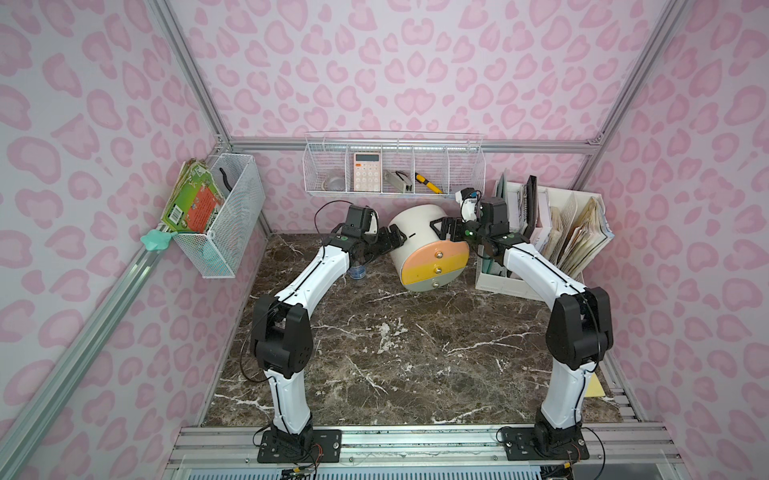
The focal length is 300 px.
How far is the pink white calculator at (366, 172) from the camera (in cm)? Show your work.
Edge pixels: (366, 152), (366, 191)
Real size ≈ 12.6 cm
Size in pixels = 191 - 152 = 39 px
Depth = focal length × real size / size in pixels = 300 × 12.6 / 39 = 96.9 cm
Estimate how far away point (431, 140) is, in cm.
96.7
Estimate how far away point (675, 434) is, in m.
0.743
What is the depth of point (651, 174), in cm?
81.2
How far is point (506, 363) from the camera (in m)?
0.883
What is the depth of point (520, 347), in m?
0.913
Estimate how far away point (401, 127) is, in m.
0.951
